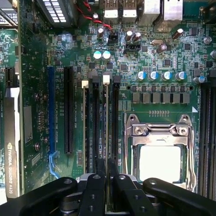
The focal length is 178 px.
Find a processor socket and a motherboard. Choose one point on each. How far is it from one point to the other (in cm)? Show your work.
Processor socket: pixel (159, 157), depth ≈ 18.4 cm
Motherboard: pixel (164, 58), depth ≈ 18.6 cm
Offset in the image plane ≈ 10.4 cm
Depth offset = 18.6 − 18.4 = 0.2 cm
Total distance = √(offset in the image plane² + depth offset²) = √(10.4² + 0.2²) = 10.4 cm
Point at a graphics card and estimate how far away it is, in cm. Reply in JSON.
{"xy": [11, 148], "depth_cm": 12.3}
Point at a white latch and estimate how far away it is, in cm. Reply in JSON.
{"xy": [106, 80], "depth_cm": 16.9}
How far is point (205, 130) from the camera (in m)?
0.188
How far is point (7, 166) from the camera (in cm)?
12.3
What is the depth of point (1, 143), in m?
0.195
